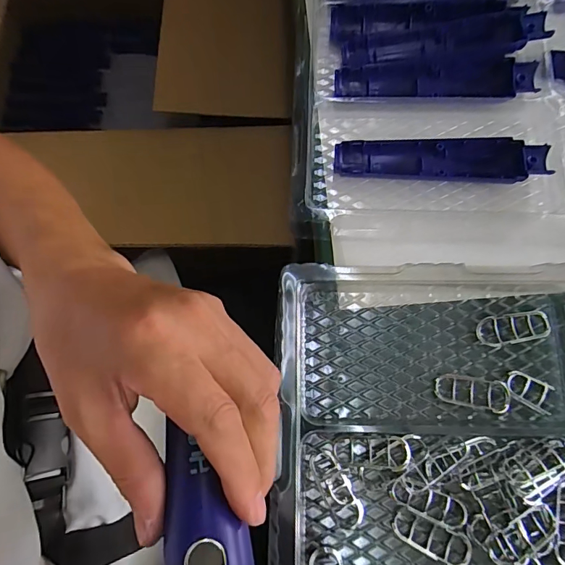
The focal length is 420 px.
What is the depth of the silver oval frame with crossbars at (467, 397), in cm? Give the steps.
Edges: (434, 383), (511, 400)
Real size: about 5.8 cm
Size in the image = sqrt((511 - 434)^2 + (400 - 383)^2) = 79 px
Distance = focal length * real size / size in the image = 420 * 5.8 / 79 = 30.8 cm
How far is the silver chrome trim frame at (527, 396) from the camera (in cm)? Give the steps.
Edges: (508, 373), (550, 415)
Real size: about 4.3 cm
Size in the image = sqrt((550 - 508)^2 + (415 - 373)^2) = 59 px
Distance = focal length * real size / size in the image = 420 * 4.3 / 59 = 30.6 cm
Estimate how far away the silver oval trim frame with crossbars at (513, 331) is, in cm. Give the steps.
Edges: (475, 333), (550, 323)
Real size: about 5.6 cm
Size in the image = sqrt((550 - 475)^2 + (333 - 323)^2) = 76 px
Distance = focal length * real size / size in the image = 420 * 5.6 / 76 = 30.9 cm
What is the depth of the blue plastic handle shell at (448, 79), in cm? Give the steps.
Edges: (333, 77), (534, 77)
Real size: about 17.5 cm
Size in the image = 534 - 333 = 201 px
Distance = focal length * real size / size in the image = 420 * 17.5 / 201 = 36.6 cm
